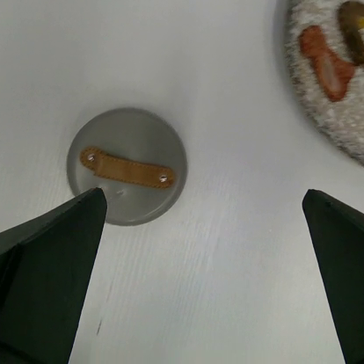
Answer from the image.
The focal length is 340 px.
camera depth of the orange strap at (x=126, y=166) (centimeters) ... 29.3
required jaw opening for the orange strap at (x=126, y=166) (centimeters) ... 2.0
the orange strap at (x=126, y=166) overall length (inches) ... 3.2
